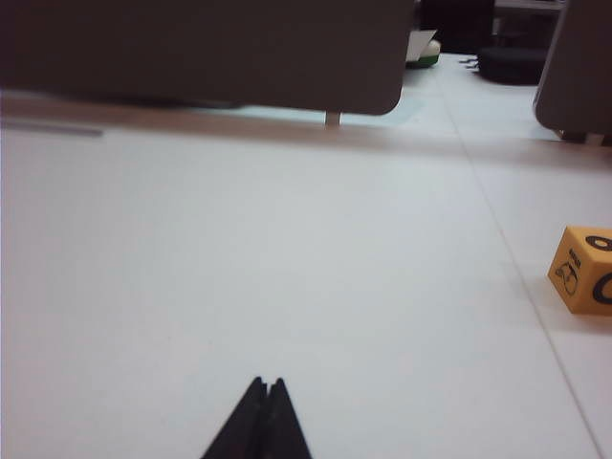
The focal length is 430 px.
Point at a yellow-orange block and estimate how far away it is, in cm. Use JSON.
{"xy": [585, 269], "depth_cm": 33.1}
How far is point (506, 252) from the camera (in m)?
0.415
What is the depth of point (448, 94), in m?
0.922
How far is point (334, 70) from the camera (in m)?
0.661
